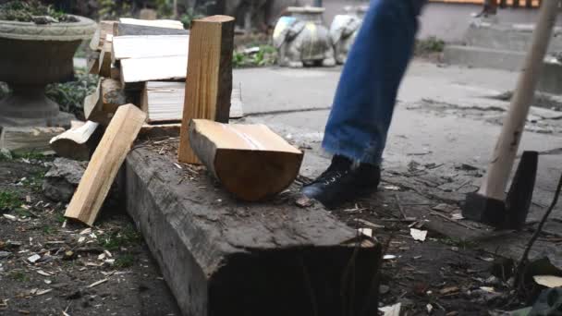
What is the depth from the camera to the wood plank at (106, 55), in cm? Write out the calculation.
Edge pixels: (106, 34), (105, 77)
Actual size parallel to the image plane ≈ 19.0 cm
Apparent size = √((106 − 105)² + (77 − 34)²) = 43 px
Focal length ≈ 690 px
Distance from the camera = focal length × actual size / apparent size = 690 × 19.0 / 43 = 304.9 cm
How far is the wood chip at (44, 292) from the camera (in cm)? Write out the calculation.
Edge pixels: (35, 293), (52, 290)
Actual size parallel to the image plane ≈ 4.9 cm
Apparent size = √((52 − 35)² + (293 − 290)²) = 17 px
Distance from the camera = focal length × actual size / apparent size = 690 × 4.9 / 17 = 198.9 cm
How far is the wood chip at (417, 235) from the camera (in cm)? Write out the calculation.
Edge pixels: (409, 232), (427, 235)
Actual size parallel to the image plane ≈ 6.0 cm
Apparent size = √((427 − 409)² + (235 − 232)²) = 18 px
Distance from the camera = focal length × actual size / apparent size = 690 × 6.0 / 18 = 230.0 cm
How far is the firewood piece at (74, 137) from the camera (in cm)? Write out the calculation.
Edge pixels: (49, 143), (96, 143)
Actual size parallel to the image plane ≈ 21.2 cm
Apparent size = 96 − 49 = 47 px
Distance from the camera = focal length × actual size / apparent size = 690 × 21.2 / 47 = 311.2 cm
